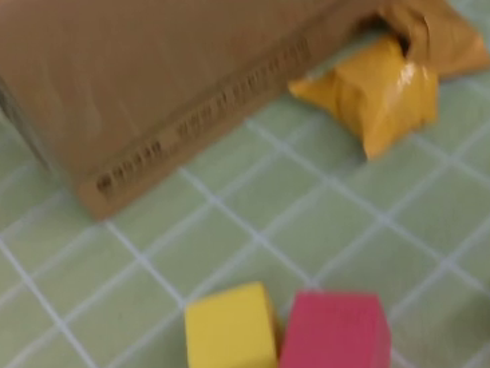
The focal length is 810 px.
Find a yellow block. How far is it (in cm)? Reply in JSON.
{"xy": [232, 348], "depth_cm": 33.5}
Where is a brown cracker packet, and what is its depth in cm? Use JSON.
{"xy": [380, 94], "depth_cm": 43.9}
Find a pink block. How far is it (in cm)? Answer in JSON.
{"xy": [339, 335], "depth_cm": 32.8}
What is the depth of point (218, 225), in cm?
43.5
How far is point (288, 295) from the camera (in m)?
0.392
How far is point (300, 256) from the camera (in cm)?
40.7
